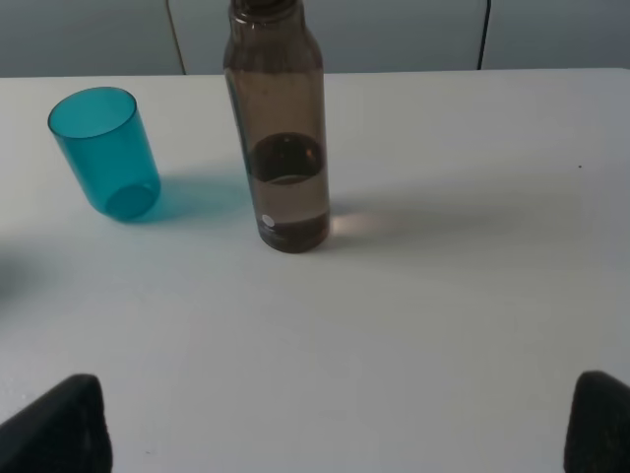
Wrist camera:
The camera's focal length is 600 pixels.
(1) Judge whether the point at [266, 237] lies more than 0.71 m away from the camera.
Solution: no
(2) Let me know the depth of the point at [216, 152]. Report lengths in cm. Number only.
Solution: 55.8
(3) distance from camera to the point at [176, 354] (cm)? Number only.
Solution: 42.1
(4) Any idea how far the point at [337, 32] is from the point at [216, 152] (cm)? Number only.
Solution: 28.6
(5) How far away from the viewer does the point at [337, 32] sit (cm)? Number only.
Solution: 74.9
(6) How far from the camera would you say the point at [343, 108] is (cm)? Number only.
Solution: 59.4
